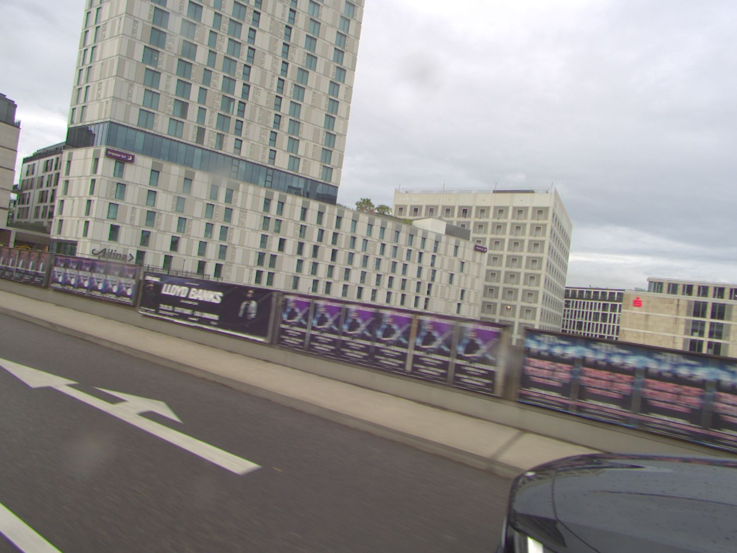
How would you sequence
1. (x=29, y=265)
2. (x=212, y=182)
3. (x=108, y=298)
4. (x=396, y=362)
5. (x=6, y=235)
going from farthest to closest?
(x=6, y=235), (x=212, y=182), (x=29, y=265), (x=108, y=298), (x=396, y=362)

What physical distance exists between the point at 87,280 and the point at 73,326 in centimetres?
211

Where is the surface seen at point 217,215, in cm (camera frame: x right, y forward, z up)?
(-2368, 7078, 917)

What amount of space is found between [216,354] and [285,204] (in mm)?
70786

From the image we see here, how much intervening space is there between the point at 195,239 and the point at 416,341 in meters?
68.7

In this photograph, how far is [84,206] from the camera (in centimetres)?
6365

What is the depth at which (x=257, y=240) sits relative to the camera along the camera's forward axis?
74197 mm

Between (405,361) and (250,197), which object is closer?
(405,361)

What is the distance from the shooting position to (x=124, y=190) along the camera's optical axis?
210ft

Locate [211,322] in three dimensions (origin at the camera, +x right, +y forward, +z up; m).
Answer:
(-2.96, 8.43, -0.83)

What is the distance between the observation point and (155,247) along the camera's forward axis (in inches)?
2601

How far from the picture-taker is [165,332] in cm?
918

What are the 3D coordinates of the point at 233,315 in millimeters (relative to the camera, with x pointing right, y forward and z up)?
(-2464, 8189, -684)

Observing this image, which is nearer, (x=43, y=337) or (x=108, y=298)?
(x=43, y=337)

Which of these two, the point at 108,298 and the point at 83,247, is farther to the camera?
the point at 83,247

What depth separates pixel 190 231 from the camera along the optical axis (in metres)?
68.6

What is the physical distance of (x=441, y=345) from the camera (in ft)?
20.3

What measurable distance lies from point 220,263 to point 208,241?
12.3 ft

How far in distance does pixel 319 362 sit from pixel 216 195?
69.1m

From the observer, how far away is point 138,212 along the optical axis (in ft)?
213

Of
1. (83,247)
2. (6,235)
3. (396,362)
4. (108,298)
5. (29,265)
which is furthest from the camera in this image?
(6,235)

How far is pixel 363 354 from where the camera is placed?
22.2 ft

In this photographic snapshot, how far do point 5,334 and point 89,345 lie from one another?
1.55 metres
